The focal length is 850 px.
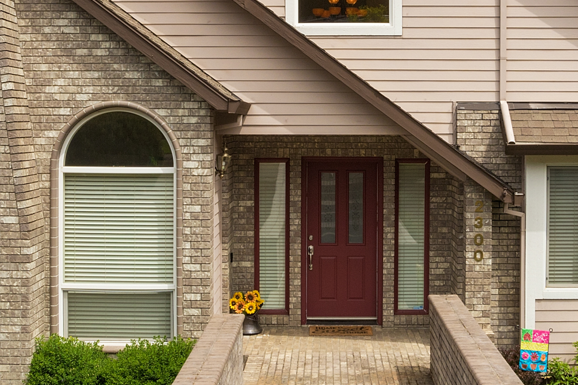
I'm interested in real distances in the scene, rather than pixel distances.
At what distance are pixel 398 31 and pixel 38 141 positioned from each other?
4.84 m

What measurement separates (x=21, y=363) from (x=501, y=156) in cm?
633

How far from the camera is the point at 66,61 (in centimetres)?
971

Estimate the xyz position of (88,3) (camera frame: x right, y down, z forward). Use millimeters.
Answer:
(-2190, -2074, 9436)

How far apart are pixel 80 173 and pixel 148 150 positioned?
0.83 m

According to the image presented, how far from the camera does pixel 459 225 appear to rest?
443 inches

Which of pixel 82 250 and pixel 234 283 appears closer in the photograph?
pixel 82 250

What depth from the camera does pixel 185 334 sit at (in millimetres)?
9859

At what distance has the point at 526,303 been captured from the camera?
1044cm

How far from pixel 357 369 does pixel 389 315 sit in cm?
215

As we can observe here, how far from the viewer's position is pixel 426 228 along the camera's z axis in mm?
12283

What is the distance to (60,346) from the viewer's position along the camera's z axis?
9413 mm

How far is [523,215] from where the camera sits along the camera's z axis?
34.1 ft

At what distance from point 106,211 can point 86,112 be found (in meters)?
1.16

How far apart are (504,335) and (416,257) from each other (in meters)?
1.95

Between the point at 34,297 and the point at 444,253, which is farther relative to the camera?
the point at 444,253

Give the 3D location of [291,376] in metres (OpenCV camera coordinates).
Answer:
(0.03, 2.18, 10.02)

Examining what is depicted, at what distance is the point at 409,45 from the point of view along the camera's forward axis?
447 inches

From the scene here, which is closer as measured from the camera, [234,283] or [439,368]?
[439,368]

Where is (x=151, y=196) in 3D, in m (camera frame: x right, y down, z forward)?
(-1.58, 0.05, 9.91)

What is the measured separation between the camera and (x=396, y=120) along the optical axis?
10309 mm
